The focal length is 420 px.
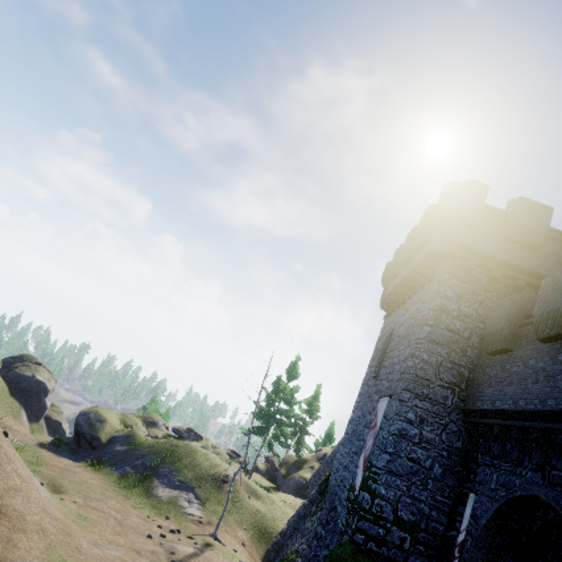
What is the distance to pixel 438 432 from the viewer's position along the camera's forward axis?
15.0 metres

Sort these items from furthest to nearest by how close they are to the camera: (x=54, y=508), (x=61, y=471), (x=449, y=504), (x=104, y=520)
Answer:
(x=61, y=471) → (x=104, y=520) → (x=54, y=508) → (x=449, y=504)

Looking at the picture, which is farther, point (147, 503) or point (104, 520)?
point (147, 503)

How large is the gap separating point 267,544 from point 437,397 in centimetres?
1492

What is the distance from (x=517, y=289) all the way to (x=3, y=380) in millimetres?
43935

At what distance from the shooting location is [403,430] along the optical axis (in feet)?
49.2

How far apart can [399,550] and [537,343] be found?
819cm

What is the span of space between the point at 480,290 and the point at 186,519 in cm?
1762

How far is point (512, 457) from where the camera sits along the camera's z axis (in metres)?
11.5

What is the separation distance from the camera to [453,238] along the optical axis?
1650cm

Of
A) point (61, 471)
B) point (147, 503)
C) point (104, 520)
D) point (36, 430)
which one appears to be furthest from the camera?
point (36, 430)

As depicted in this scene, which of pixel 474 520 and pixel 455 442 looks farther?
pixel 455 442

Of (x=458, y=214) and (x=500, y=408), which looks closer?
(x=500, y=408)

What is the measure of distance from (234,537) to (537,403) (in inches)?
679

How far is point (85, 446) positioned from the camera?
97.3 ft

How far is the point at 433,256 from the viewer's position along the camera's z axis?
17427 mm

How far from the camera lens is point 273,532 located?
24.7 meters

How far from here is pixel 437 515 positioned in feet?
46.6

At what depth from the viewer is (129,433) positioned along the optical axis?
30.3 metres

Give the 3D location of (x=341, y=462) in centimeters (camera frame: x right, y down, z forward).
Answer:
(313, 931, 2153)

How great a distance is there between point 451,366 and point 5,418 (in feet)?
121

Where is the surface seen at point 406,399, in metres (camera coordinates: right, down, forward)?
(4.65, 4.33, 15.35)

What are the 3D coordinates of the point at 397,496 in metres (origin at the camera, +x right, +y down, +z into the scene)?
(4.04, 7.42, 14.38)
